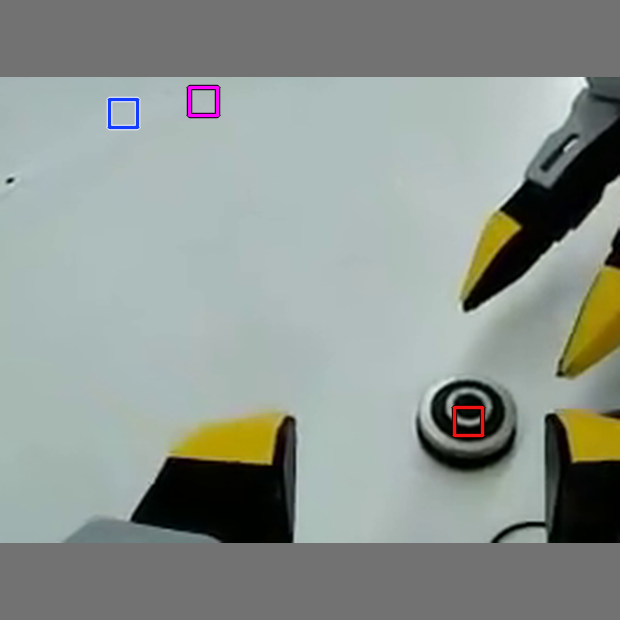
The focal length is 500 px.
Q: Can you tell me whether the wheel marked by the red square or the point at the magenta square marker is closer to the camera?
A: The wheel marked by the red square.
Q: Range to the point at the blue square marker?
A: 50.0cm.
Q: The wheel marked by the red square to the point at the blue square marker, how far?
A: 48.3cm.
